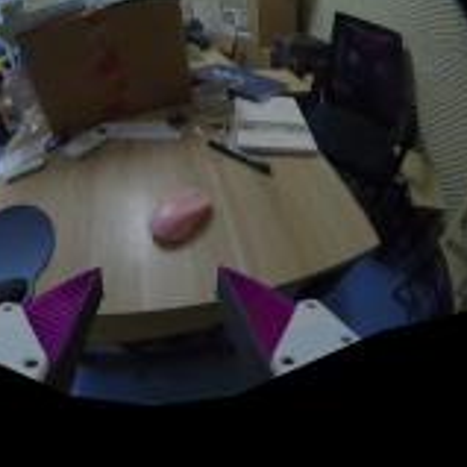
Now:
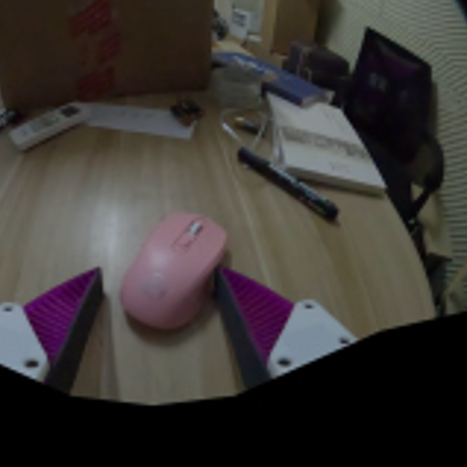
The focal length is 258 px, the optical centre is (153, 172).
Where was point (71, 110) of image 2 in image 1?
[103, 129]
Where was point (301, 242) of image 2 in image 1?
[244, 186]
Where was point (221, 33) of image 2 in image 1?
[206, 45]
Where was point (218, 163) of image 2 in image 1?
[197, 150]
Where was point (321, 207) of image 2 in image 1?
[259, 166]
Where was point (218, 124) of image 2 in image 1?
[198, 126]
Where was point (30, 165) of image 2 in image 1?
[84, 167]
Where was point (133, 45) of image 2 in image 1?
[136, 80]
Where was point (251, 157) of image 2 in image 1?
[216, 143]
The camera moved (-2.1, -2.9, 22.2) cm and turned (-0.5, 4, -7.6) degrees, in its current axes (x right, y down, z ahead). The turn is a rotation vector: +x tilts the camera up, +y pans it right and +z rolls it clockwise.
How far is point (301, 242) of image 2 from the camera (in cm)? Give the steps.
Match in image 1: (244, 186)
Lens distortion: too large to triangulate
Estimated depth: about 21.8 cm
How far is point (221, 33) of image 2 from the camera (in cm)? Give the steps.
Match in image 1: (206, 45)
Lens distortion: too large to triangulate
Estimated depth: about 90.7 cm
